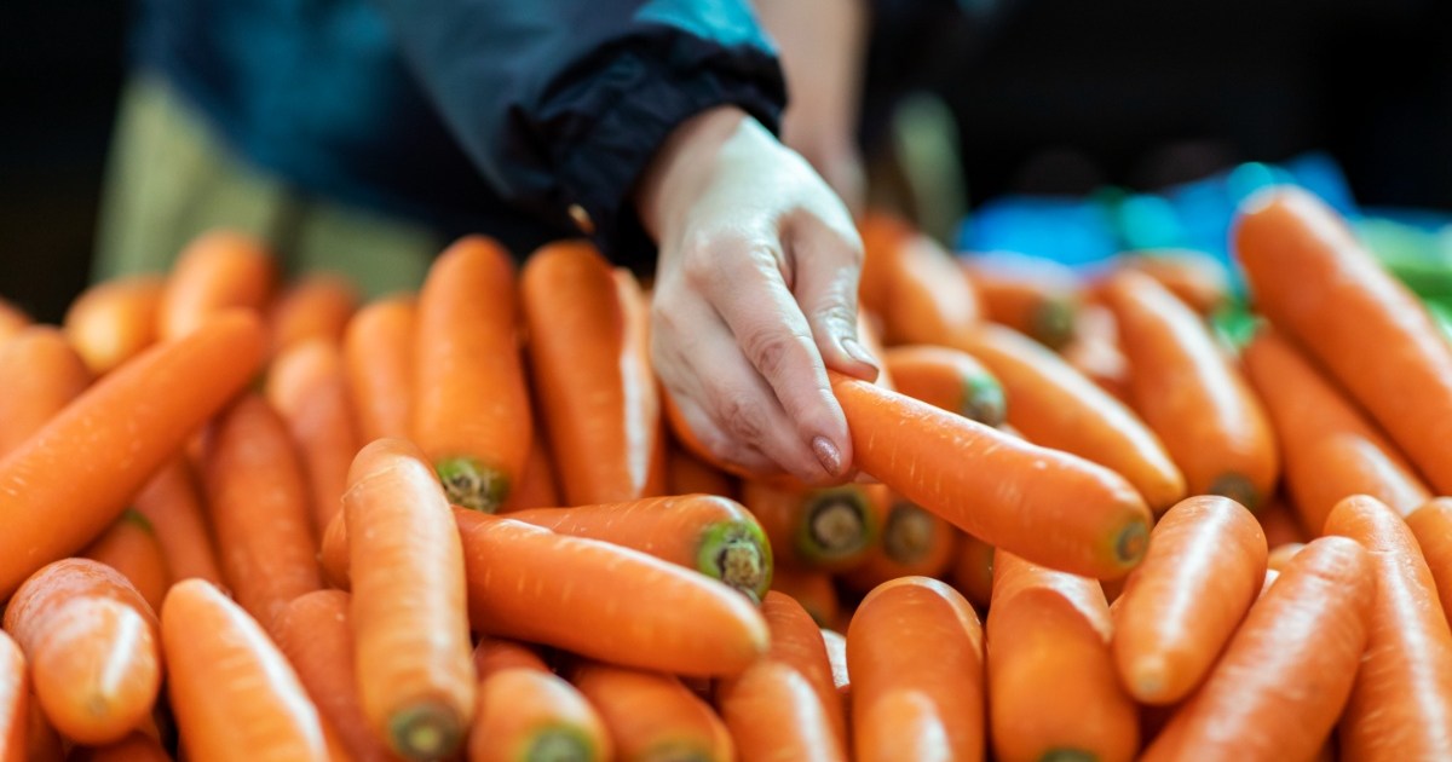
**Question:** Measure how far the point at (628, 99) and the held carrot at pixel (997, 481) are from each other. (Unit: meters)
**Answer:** 0.29

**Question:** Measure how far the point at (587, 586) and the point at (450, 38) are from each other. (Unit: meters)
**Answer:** 0.39

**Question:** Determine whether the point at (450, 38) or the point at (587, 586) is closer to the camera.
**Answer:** point at (587, 586)

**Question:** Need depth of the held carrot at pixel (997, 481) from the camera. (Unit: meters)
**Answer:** 0.74

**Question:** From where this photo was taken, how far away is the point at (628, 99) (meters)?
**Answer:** 0.92

